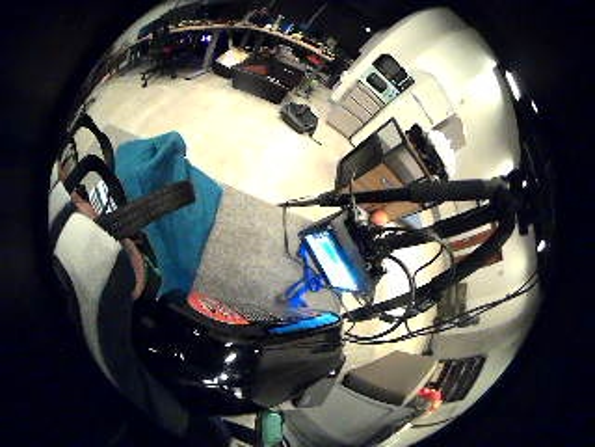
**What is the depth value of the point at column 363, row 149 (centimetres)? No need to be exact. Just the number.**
110

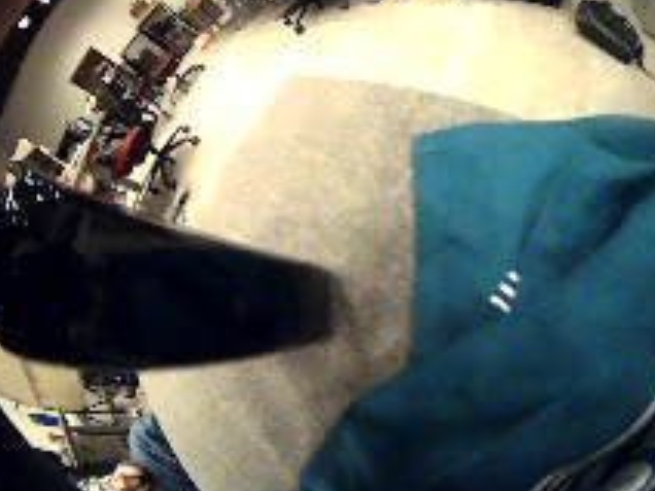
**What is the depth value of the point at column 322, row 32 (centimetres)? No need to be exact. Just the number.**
109

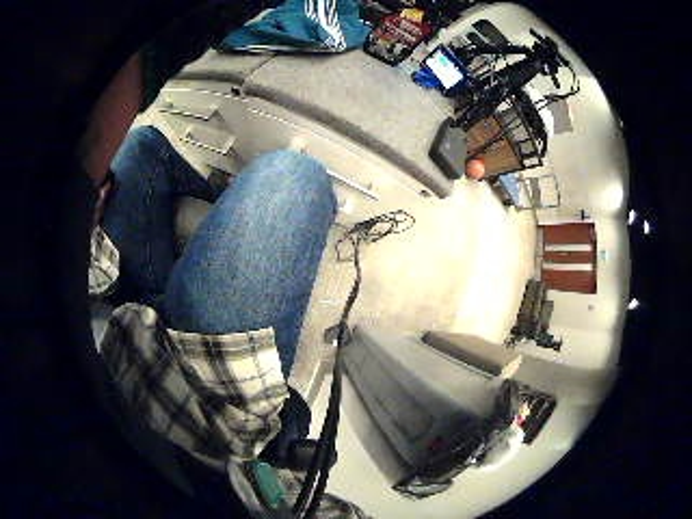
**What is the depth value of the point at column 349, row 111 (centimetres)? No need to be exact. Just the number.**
18

